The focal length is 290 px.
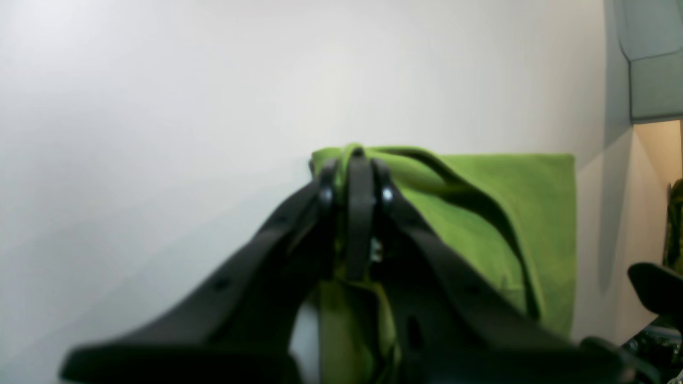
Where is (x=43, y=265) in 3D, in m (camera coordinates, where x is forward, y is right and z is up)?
(0.087, -0.093, -0.021)

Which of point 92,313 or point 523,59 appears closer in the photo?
point 92,313

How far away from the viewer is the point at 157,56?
0.106 metres

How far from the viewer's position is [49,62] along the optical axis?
0.294 feet

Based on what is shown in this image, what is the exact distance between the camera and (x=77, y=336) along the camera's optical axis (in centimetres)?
9.0

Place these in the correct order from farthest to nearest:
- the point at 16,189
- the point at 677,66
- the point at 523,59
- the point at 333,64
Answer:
the point at 677,66 > the point at 523,59 > the point at 333,64 > the point at 16,189

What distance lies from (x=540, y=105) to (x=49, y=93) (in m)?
0.328

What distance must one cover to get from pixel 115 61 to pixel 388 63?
128 mm

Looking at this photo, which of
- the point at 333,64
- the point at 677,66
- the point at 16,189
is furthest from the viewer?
the point at 677,66

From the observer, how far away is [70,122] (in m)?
0.092

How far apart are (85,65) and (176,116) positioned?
3.0 centimetres

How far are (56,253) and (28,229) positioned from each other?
0.010 m

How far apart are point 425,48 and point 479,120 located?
6.7 cm

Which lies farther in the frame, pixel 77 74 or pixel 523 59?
pixel 523 59

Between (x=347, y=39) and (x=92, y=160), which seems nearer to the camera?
(x=92, y=160)

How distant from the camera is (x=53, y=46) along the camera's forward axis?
9.0cm

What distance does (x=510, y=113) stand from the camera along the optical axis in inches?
9.32

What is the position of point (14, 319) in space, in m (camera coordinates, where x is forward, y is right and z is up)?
(0.082, -0.098, -0.036)

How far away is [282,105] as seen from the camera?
5.16 inches

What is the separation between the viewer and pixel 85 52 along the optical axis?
9.4 cm

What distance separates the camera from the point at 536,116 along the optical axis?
0.857ft

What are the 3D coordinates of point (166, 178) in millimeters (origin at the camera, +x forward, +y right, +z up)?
(106, -66, 6)

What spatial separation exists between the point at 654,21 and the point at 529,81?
39.3 cm
